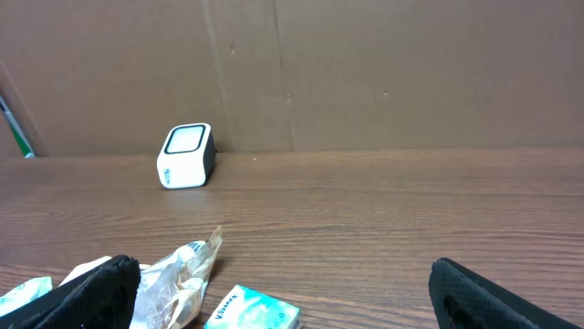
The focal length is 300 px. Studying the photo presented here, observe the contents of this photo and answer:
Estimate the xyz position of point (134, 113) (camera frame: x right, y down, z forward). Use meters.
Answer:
(-0.381, -0.122, 0.725)

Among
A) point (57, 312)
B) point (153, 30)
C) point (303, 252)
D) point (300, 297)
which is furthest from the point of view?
point (153, 30)

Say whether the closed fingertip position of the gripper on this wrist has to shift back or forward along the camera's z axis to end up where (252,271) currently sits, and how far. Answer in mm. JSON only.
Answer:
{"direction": "forward", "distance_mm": 252}

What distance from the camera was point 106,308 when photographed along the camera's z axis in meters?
0.080

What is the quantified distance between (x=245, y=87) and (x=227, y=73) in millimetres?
47

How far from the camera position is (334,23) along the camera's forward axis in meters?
0.522

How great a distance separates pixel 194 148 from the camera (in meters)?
0.553

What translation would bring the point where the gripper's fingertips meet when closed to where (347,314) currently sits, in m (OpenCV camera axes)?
(0.055, 0.110, 0.187)

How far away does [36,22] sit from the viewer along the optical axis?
679 mm

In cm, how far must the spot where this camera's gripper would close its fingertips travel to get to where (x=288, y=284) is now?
24.9

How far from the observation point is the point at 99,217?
1.646ft

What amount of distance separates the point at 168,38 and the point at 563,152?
767mm

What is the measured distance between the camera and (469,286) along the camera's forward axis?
0.075m

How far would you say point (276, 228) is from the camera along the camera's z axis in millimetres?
417

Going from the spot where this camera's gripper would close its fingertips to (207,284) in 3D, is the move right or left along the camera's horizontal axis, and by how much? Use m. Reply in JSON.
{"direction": "left", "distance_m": 0.094}

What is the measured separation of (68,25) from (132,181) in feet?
1.280

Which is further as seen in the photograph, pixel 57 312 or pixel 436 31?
pixel 436 31

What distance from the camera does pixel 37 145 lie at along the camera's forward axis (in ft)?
2.862

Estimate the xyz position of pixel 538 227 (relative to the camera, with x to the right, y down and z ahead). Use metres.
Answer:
(0.300, 0.077, 0.352)

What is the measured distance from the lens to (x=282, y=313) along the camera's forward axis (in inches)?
10.15

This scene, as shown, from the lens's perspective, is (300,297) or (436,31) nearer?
(300,297)

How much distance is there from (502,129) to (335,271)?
1.414 ft

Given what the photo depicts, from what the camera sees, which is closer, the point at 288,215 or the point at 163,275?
the point at 163,275

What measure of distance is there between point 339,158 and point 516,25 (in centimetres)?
35.3

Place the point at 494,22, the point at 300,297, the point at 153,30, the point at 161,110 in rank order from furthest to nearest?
the point at 161,110 → the point at 153,30 → the point at 494,22 → the point at 300,297

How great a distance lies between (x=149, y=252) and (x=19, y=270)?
0.180 m

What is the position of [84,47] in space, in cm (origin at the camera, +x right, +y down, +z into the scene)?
(-47.3, -26.6, 67.6)
